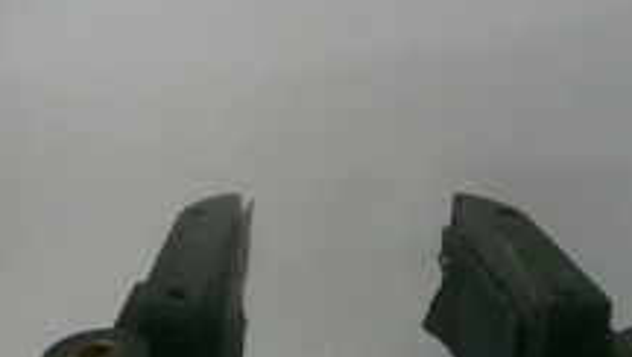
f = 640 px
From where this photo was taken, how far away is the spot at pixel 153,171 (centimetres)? 19.7 cm
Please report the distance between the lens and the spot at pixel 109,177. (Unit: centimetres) 20.2 cm
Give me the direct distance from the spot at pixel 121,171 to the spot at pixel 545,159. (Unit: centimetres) 12.6 cm
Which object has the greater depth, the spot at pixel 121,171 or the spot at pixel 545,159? the spot at pixel 121,171
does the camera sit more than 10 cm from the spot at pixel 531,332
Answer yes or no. no
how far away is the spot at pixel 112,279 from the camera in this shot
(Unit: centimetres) 18.3 cm
